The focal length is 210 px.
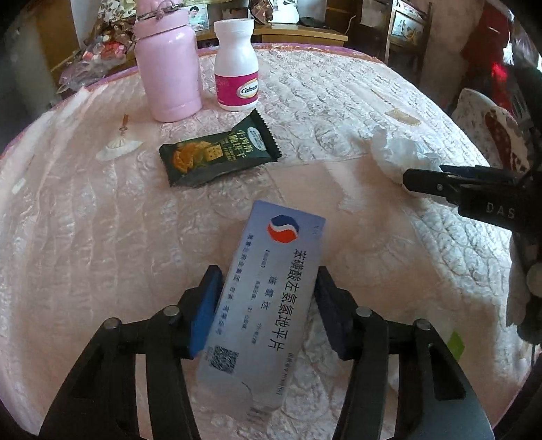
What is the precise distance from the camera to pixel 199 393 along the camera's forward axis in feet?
0.283

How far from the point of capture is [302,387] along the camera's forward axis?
0.300 ft

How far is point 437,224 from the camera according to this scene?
15.1 centimetres

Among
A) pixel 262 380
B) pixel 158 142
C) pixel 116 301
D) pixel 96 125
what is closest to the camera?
pixel 262 380

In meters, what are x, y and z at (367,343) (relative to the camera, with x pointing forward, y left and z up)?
(0.059, -0.033, -0.042)

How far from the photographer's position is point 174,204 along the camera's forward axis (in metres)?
0.150

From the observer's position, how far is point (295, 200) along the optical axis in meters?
0.155

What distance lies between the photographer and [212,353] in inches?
3.34

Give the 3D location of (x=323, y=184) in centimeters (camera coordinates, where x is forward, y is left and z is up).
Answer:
(16.4, -4.2, 2.8)

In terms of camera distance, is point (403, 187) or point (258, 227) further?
point (403, 187)

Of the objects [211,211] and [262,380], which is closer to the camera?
[262,380]

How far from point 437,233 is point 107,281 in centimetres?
26.8

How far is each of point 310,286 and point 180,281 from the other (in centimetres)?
7.8

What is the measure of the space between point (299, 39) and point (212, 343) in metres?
1.386

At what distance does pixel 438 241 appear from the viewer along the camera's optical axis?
0.467 ft

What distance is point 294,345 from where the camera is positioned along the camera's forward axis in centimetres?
9.1

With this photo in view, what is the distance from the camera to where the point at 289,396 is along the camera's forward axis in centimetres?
8.9

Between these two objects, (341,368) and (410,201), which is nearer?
(341,368)

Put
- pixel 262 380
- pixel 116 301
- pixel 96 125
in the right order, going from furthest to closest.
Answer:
pixel 96 125, pixel 116 301, pixel 262 380

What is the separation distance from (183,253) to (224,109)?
17.4 cm

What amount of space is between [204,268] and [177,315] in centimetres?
5.6

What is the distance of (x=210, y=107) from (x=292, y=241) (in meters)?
0.200

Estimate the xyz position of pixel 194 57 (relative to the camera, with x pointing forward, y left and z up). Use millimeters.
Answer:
(163, 78, 168)
